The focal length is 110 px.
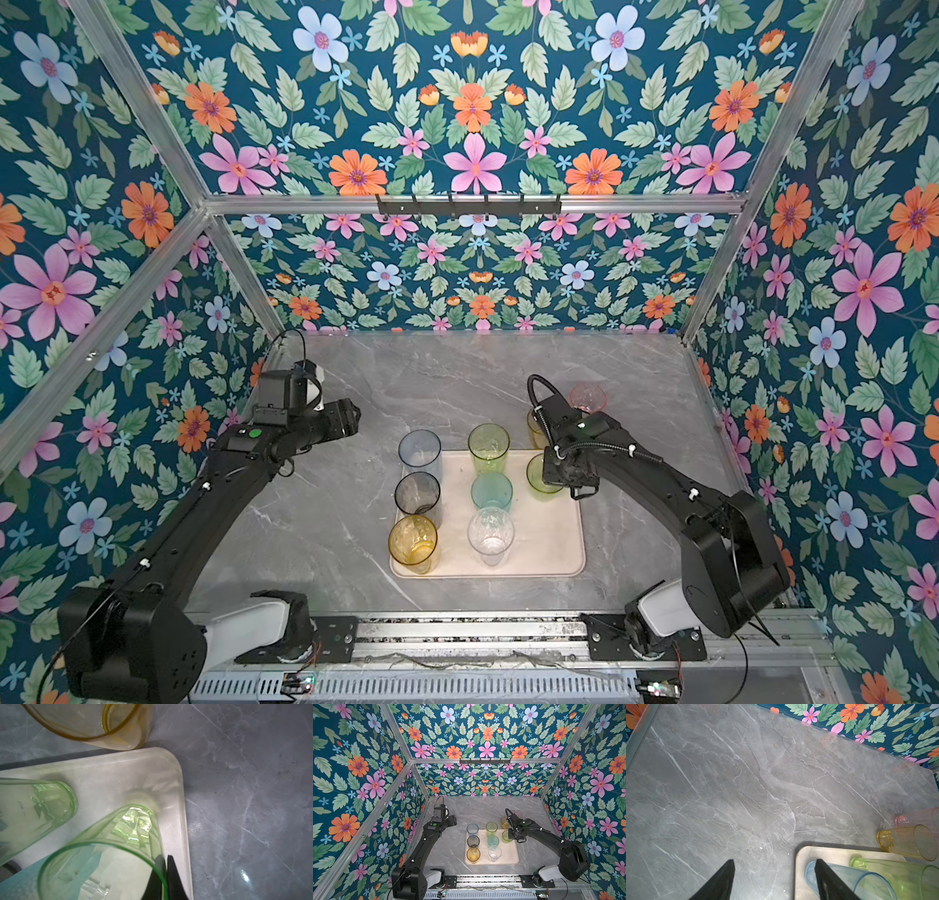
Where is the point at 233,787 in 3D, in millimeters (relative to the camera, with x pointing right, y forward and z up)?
(104, 163, 15)

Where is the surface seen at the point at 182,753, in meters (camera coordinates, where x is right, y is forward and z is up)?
(0.026, 0.154, 0.059)

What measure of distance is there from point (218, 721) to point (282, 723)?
87mm

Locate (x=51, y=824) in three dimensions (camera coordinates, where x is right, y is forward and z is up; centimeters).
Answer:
(-12.9, 12.6, -2.8)

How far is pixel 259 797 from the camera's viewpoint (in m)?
0.166

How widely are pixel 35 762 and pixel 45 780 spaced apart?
0.026 m

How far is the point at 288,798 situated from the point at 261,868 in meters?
0.118

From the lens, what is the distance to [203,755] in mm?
155

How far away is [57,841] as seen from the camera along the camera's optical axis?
0.177 m

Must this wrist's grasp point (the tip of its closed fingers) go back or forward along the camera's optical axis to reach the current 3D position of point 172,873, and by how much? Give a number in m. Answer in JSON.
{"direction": "back", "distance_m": 0.023}

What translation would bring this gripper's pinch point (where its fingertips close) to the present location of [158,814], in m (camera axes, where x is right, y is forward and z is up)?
(-0.006, 0.074, 0.027)

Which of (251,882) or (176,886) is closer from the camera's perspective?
(176,886)

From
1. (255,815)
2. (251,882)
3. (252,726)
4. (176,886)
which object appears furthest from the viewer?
(251,882)

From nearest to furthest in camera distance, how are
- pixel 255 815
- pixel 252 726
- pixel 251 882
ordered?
pixel 252 726
pixel 255 815
pixel 251 882

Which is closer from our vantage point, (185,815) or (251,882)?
(185,815)

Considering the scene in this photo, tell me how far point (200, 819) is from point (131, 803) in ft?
0.354

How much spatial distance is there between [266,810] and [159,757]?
180 millimetres

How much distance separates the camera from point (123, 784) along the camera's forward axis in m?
0.159

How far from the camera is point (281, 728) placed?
0.484 ft

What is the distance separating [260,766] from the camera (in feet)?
0.516

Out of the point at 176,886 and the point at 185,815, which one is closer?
the point at 176,886

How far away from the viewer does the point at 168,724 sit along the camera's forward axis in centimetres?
14.7

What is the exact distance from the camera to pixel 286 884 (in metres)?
0.198

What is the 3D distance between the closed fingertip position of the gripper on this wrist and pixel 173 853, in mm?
95

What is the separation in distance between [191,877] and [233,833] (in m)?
0.096

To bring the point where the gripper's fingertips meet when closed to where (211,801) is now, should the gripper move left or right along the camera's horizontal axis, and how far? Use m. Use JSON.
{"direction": "right", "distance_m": 0.074}

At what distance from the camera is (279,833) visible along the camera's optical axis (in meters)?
0.178
